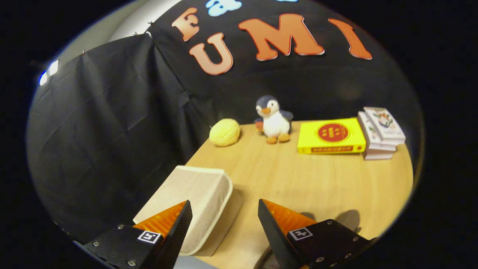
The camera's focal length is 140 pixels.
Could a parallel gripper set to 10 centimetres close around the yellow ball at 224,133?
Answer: No
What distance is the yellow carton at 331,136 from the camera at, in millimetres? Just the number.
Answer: 389
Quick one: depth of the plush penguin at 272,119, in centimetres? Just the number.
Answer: 58.2
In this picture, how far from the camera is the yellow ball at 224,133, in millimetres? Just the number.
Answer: 710
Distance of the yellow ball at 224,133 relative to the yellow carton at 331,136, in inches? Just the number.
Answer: 19.9
